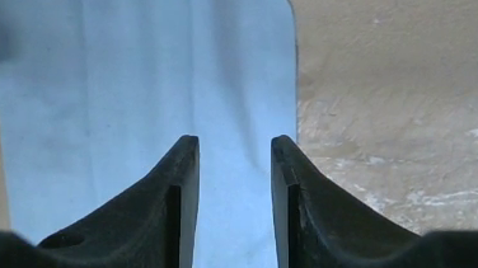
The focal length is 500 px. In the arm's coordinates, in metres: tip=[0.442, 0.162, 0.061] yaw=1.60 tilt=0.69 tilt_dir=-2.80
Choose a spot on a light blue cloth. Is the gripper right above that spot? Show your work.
Light blue cloth: pixel (109, 70)
Where the gripper would land: (264, 106)
Error right in the picture: about -0.065 m
Error up in the picture: about 0.012 m
Picture right, in the arm's axes = (cos(yaw), sin(yaw)) = (cos(1.60), sin(1.60)) = (-0.029, 1.000)
Picture up, in the arm's axes = (-sin(yaw), cos(yaw)) = (-1.000, -0.029)
Move = error right * picture right + error up * picture up = -0.065 * (-0.029, 1.000) + 0.012 * (-1.000, -0.029) = (-0.010, -0.065) m
Target = tip + move = (0.442, 0.162) + (-0.010, -0.065) = (0.432, 0.097) m
Distance to move = sqrt((-0.010)^2 + (-0.065)^2) = 0.066 m
Lined up (within 0.02 m)? 0.066 >= 0.02, so no
